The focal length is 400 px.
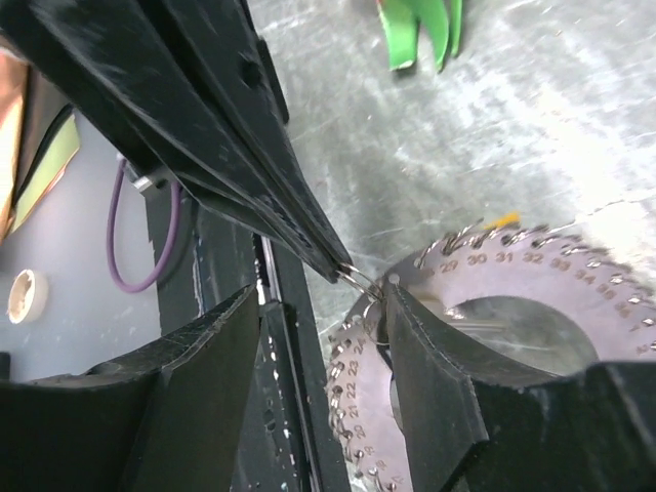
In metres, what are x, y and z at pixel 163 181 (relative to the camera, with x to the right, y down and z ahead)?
(-0.078, -0.028, 0.181)

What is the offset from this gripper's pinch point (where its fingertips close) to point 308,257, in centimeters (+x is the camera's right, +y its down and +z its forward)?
(-0.5, -1.3, 0.4)

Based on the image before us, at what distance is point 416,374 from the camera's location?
0.09 meters

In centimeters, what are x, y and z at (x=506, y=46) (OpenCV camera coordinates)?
(10.4, -12.0, 24.3)

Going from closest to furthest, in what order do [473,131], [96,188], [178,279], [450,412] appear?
[450,412]
[473,131]
[178,279]
[96,188]

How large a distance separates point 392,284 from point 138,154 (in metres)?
0.12

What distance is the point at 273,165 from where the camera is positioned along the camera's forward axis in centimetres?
13.9

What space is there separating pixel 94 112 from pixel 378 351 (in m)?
0.14

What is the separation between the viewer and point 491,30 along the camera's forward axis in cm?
25.1

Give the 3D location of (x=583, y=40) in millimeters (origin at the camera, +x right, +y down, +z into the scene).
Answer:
(137, -113, 221)

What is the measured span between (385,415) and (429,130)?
0.573ft

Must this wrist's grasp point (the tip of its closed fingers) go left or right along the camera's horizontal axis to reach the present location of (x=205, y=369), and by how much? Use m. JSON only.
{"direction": "left", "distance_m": 0.023}

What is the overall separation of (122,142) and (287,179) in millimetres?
75

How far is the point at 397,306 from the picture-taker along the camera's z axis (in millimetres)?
123

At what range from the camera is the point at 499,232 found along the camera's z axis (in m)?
0.15

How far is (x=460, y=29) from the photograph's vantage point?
0.25 meters

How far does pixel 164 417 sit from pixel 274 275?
0.24 meters

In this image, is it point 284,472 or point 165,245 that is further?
point 165,245

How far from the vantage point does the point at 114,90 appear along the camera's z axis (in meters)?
0.12

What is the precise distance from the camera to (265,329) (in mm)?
295

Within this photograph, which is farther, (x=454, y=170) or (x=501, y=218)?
(x=454, y=170)

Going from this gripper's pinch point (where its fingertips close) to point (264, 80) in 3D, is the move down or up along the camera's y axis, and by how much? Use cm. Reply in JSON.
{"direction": "up", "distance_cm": 7.2}

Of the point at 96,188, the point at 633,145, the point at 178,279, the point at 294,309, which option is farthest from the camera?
the point at 96,188

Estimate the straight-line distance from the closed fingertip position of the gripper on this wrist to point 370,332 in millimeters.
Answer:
34

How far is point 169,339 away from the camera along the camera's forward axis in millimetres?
94

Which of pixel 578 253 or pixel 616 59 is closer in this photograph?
pixel 578 253

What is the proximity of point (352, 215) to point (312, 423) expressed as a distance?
14.0 centimetres
